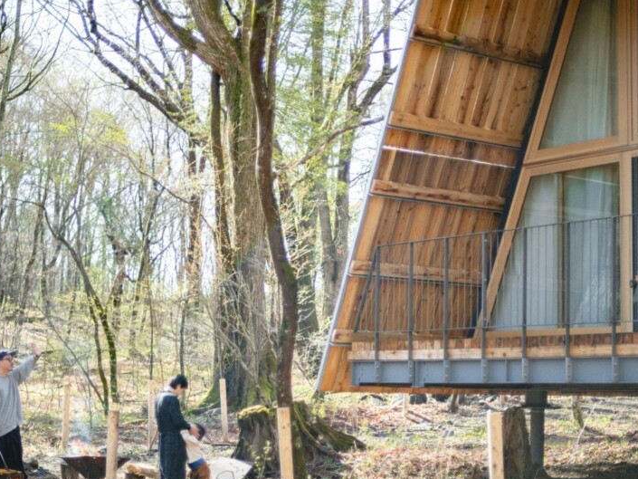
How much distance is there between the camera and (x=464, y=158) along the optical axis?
13.7 m

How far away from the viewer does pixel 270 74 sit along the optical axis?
11989 mm

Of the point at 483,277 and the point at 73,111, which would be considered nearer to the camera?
the point at 483,277

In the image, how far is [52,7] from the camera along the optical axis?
75.9ft

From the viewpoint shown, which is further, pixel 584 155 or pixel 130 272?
pixel 130 272

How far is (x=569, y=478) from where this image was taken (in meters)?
12.9

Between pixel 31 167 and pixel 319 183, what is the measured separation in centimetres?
991

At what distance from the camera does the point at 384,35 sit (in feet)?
83.1

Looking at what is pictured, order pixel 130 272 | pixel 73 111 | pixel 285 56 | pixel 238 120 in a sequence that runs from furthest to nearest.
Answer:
1. pixel 130 272
2. pixel 73 111
3. pixel 285 56
4. pixel 238 120

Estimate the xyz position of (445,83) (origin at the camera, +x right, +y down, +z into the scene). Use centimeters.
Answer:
(172, -212, 1323)

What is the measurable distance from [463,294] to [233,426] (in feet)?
27.5

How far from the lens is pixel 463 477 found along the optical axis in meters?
13.0

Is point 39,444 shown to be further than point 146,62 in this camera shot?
No

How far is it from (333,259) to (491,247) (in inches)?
593

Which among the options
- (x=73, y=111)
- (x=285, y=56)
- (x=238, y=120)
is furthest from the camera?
(x=73, y=111)

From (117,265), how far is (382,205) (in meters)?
23.5

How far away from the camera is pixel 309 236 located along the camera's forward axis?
23399mm

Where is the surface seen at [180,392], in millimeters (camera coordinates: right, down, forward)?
(-1871, 2066, 12985)

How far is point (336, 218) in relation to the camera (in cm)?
3003

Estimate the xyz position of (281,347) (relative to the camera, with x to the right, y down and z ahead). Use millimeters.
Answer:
(-461, 1339, 11972)

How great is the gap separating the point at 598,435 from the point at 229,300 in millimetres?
7603

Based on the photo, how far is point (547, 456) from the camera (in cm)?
1483

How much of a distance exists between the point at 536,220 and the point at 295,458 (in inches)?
190
